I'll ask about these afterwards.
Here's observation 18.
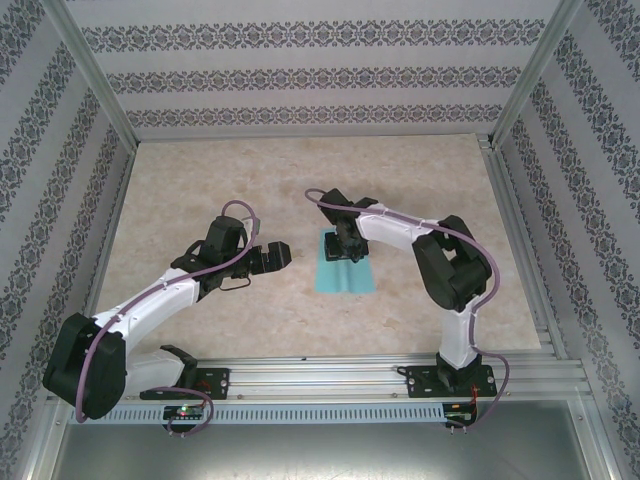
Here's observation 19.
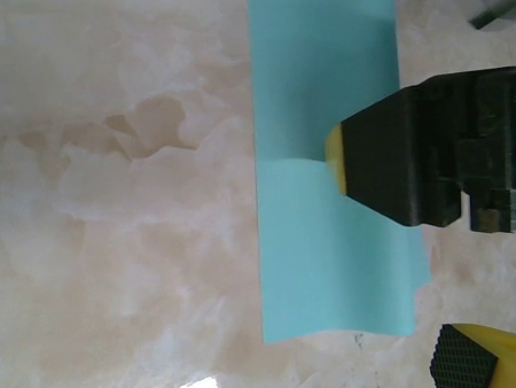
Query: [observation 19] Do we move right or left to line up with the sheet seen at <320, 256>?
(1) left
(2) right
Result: 2
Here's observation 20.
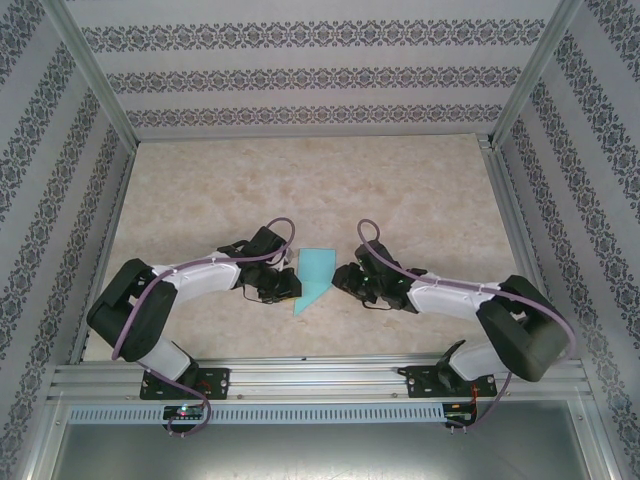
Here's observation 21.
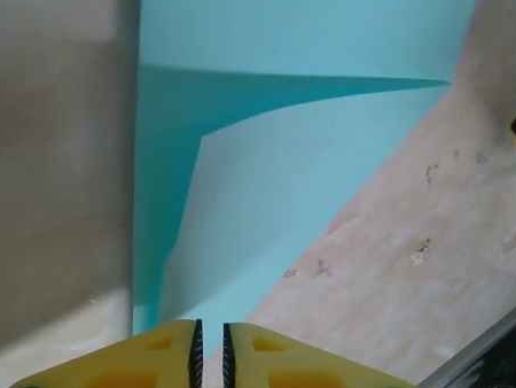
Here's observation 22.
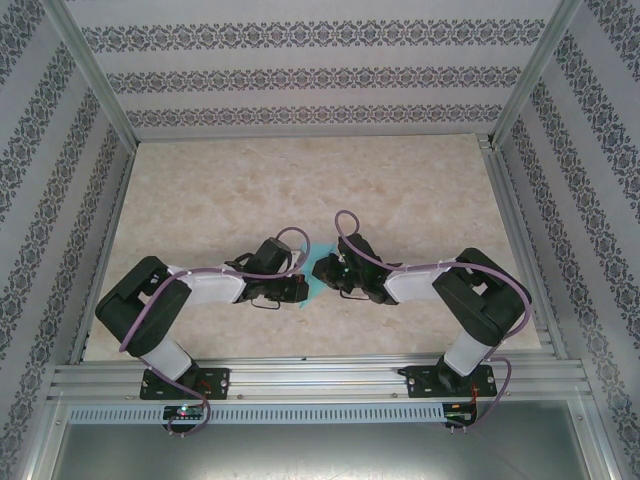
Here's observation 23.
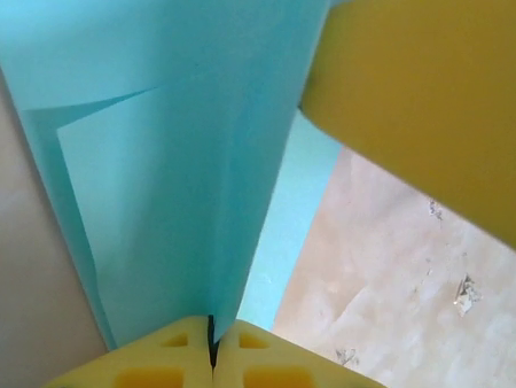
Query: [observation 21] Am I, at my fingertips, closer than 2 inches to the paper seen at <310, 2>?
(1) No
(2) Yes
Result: 1
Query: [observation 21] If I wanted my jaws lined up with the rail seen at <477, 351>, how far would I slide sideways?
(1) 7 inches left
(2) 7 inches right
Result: 2
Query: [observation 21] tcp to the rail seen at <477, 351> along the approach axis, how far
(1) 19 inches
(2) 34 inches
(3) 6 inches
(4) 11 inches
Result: 3
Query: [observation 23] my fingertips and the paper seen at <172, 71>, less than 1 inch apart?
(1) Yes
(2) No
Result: 2
